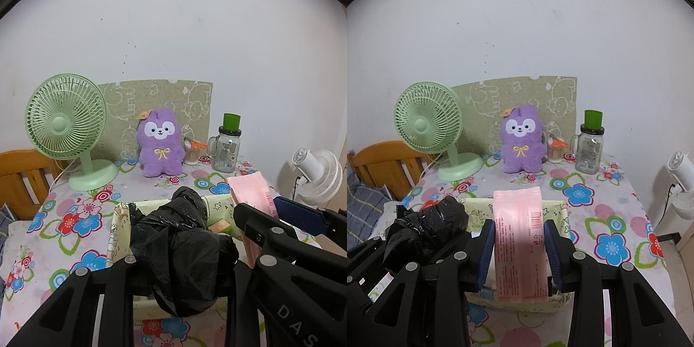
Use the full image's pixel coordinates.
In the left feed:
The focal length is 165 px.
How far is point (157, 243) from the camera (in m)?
0.06
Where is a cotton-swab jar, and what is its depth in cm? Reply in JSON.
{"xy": [192, 155], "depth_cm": 53.8}
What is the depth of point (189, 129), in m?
0.57
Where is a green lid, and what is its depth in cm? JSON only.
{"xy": [231, 122], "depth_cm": 43.8}
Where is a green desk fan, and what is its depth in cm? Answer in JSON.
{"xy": [66, 131], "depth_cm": 28.3}
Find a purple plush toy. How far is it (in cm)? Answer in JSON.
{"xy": [160, 145], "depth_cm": 45.7}
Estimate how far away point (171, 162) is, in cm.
47.2
